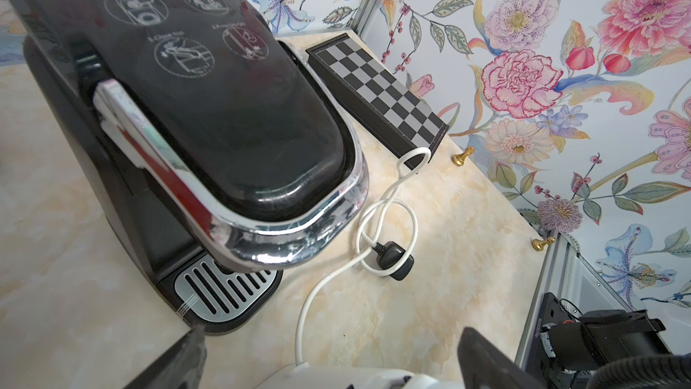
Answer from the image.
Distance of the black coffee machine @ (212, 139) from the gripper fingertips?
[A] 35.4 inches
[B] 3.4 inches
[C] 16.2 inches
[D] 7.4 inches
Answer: B
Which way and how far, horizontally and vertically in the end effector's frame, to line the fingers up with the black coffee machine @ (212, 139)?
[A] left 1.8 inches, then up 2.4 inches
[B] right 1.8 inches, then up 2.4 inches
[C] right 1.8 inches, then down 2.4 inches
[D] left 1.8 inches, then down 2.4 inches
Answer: A
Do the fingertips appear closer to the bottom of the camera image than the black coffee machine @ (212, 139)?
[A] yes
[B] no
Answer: A
